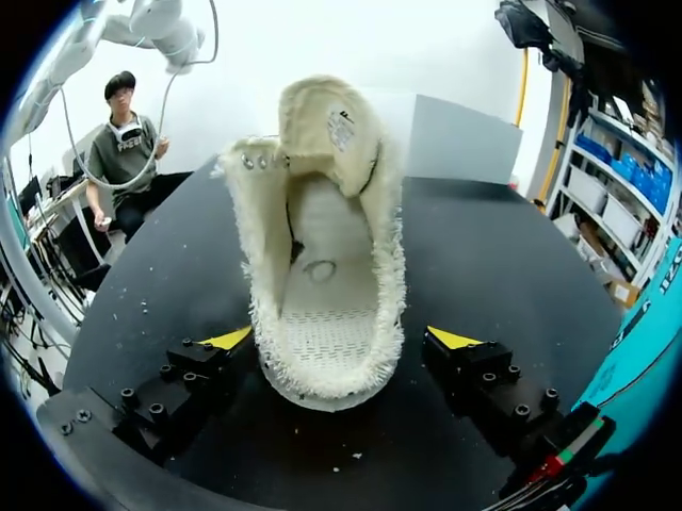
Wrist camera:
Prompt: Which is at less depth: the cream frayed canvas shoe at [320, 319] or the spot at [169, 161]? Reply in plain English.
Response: From the camera's viewpoint, the closer of the cream frayed canvas shoe at [320, 319] and the spot at [169, 161] is the cream frayed canvas shoe at [320, 319].

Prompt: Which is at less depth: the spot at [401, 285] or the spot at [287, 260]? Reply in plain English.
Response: From the camera's viewpoint, the closer of the spot at [401, 285] and the spot at [287, 260] is the spot at [401, 285].

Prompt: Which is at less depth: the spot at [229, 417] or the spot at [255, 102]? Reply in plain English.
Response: From the camera's viewpoint, the closer of the spot at [229, 417] and the spot at [255, 102] is the spot at [229, 417].

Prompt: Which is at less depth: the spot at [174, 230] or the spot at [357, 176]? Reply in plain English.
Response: From the camera's viewpoint, the closer of the spot at [174, 230] and the spot at [357, 176] is the spot at [357, 176].

